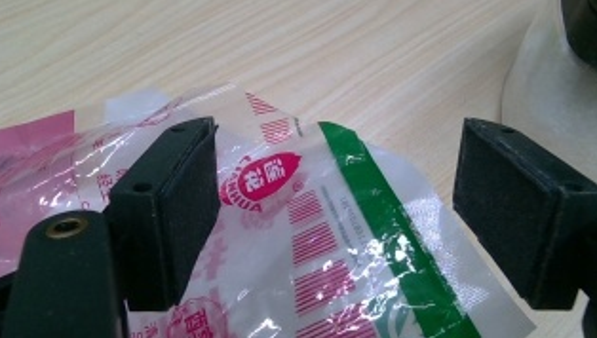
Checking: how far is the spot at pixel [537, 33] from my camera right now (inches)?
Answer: 6.5 in.
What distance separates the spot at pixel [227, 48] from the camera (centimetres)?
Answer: 23.1 cm.
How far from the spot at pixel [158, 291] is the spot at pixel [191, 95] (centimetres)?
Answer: 8.2 cm.
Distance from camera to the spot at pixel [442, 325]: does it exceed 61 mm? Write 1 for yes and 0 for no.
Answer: 1
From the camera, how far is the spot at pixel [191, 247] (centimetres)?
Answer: 8.6 cm.
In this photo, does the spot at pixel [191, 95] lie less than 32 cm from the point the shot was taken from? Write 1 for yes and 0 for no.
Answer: 1
